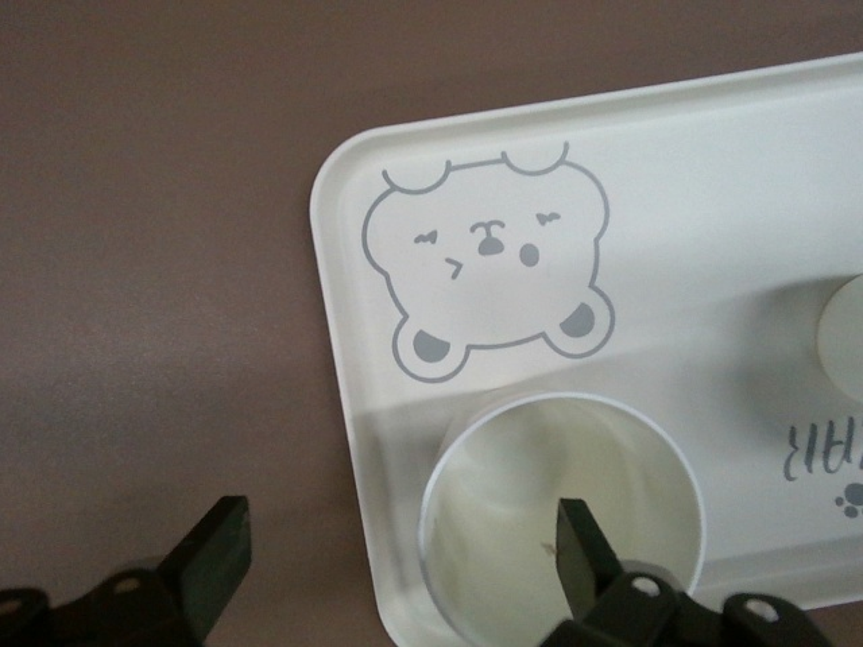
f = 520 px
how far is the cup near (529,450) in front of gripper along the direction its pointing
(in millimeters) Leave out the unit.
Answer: 56
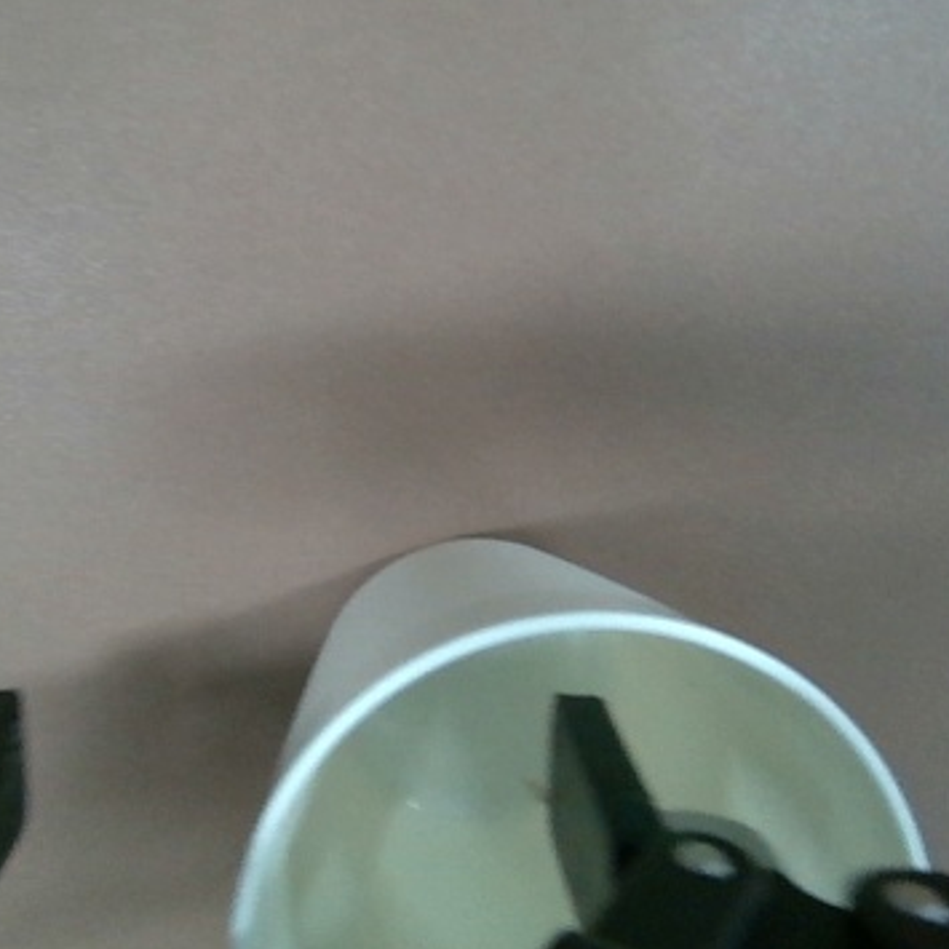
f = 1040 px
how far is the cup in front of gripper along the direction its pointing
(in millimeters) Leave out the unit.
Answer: 15
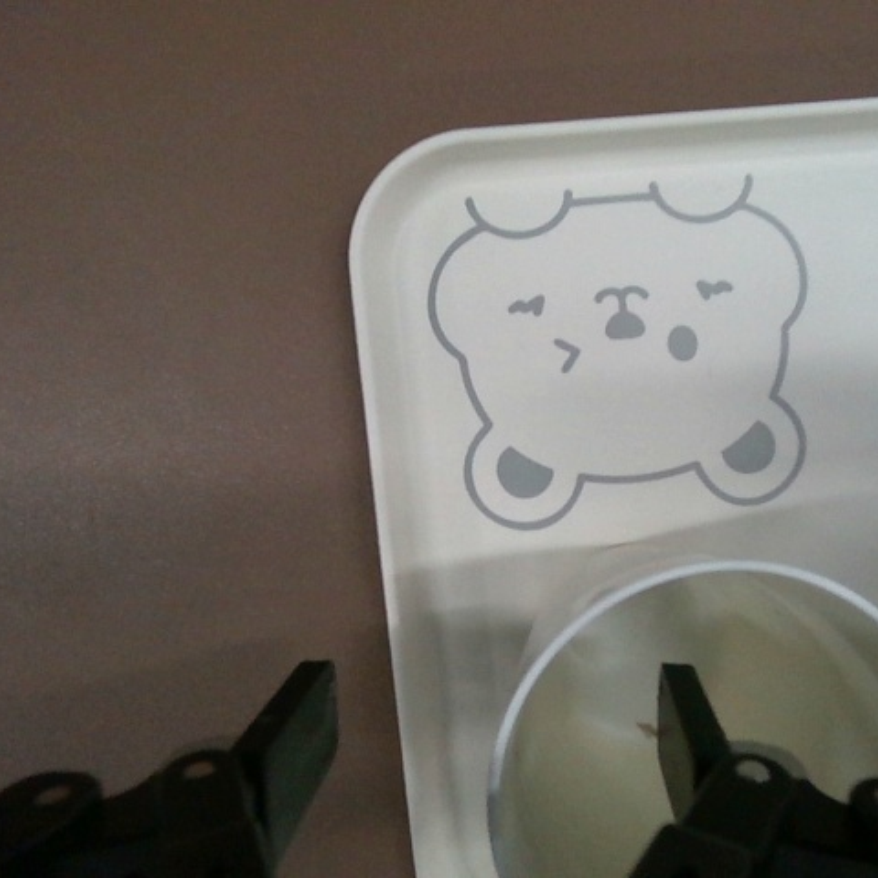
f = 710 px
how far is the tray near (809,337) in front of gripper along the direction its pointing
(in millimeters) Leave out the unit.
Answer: 40
